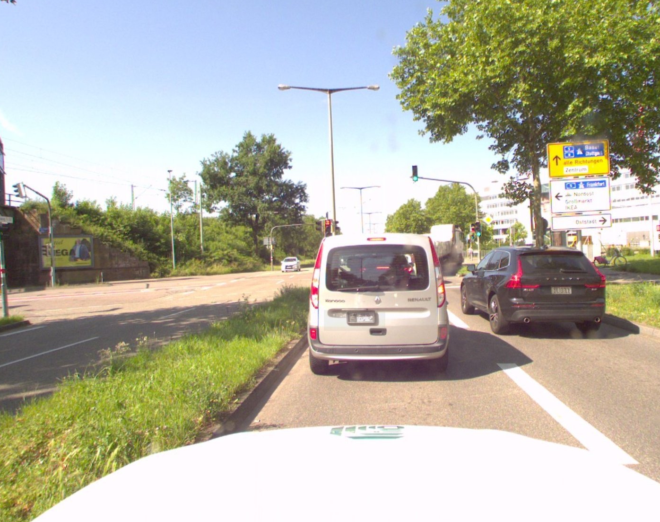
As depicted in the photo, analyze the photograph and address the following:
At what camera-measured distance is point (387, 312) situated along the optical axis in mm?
5403

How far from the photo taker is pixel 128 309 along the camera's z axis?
689 inches

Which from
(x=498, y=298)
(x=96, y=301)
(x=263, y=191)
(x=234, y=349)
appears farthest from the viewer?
(x=263, y=191)

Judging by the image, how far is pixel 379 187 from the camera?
59.9m

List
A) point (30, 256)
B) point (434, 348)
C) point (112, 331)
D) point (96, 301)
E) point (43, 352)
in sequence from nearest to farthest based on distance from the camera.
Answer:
point (434, 348)
point (43, 352)
point (112, 331)
point (96, 301)
point (30, 256)

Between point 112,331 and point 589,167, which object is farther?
point 589,167

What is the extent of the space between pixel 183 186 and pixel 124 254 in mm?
17034

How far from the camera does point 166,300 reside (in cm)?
2104

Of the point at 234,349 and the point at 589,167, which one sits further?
the point at 589,167

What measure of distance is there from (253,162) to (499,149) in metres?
56.1

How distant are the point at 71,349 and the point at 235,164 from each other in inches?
2606

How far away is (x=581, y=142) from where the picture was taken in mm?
17663

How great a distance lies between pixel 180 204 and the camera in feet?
189

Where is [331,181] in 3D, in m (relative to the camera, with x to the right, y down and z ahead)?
(0.16, -4.16, 24.08)

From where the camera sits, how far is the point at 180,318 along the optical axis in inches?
514

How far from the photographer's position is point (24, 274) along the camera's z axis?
129 ft

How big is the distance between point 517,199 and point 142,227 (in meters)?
39.6

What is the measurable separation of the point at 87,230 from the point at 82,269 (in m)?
3.53

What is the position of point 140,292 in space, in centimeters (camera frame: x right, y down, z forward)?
(-1077, 173, 2710)

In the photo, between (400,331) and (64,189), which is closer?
(400,331)

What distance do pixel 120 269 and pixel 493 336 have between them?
41001mm

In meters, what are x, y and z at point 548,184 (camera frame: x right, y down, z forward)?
(7.23, -2.51, 14.64)

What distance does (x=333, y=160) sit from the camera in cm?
2406
